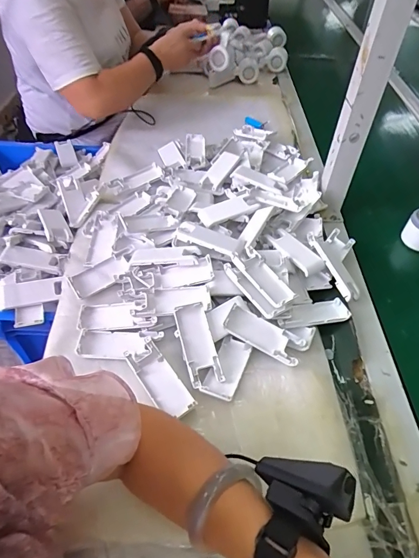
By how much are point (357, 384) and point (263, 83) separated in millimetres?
924

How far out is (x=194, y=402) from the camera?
424mm

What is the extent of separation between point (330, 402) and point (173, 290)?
0.792 feet

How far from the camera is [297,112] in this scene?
0.992 m

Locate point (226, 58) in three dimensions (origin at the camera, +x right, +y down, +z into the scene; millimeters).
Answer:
(43, -556, 956)

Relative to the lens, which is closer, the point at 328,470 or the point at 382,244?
the point at 328,470

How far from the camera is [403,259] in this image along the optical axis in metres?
0.640

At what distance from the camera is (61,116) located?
0.935 meters

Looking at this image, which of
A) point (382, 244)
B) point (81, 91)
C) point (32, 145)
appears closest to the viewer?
point (382, 244)

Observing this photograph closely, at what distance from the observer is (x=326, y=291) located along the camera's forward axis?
0.558 m

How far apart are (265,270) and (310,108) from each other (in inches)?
40.75

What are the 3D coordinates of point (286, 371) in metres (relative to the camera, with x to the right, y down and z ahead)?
(0.095, 0.115, 0.470)

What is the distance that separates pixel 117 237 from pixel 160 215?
0.077m

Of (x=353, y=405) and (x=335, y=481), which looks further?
(x=353, y=405)

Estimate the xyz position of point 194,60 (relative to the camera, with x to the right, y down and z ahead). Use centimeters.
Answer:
(-3.9, -57.0, 98.9)

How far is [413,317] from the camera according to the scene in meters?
0.562

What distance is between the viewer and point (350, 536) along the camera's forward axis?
1.182 ft

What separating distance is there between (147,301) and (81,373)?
121 mm

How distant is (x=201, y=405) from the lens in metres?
0.426

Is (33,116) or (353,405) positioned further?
(33,116)

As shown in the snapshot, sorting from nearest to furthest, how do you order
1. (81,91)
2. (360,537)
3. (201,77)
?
(360,537) → (81,91) → (201,77)

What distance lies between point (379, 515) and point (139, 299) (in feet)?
1.176

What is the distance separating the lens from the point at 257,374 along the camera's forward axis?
18.27 inches
